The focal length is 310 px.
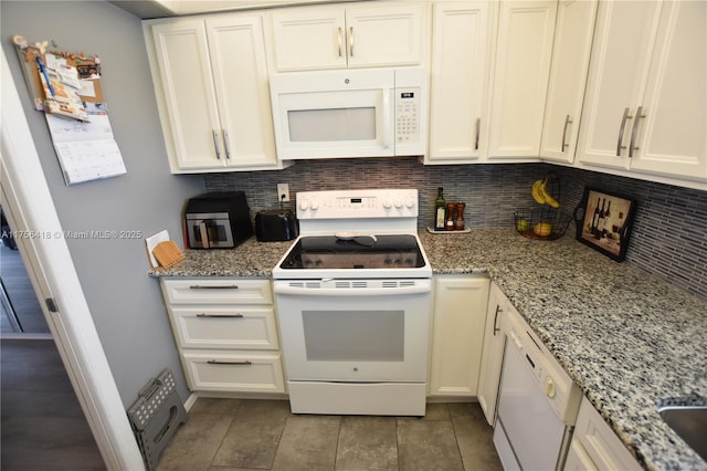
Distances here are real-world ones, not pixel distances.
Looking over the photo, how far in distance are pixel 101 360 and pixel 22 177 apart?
0.76 meters

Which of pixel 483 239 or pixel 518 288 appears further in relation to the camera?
pixel 483 239

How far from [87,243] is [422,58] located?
1.72 metres

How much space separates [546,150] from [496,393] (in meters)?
1.25

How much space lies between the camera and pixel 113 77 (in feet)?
4.64

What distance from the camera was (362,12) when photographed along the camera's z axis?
4.95 ft

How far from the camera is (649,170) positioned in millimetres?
1019

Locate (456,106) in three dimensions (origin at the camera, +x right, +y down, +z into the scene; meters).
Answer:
(0.54, -0.67, 1.62)

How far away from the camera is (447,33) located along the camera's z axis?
59.9 inches

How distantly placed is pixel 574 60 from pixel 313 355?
6.12ft

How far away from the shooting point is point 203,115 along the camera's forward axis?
1713 mm

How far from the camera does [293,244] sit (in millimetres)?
1859

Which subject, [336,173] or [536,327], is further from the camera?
[336,173]

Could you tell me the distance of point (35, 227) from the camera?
3.49ft

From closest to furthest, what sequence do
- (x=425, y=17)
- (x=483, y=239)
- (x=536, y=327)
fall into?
(x=536, y=327) → (x=425, y=17) → (x=483, y=239)

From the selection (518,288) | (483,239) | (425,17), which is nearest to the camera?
(518,288)

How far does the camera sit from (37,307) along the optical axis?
7.14 feet

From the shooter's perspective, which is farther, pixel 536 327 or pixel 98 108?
pixel 98 108

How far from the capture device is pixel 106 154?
52.4 inches

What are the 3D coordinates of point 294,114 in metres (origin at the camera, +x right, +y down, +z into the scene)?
(-0.31, -0.64, 1.63)

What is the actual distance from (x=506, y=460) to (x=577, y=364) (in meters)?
0.82

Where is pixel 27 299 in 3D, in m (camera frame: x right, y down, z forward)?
(-2.23, 0.43, 2.11)

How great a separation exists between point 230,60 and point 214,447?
2033mm
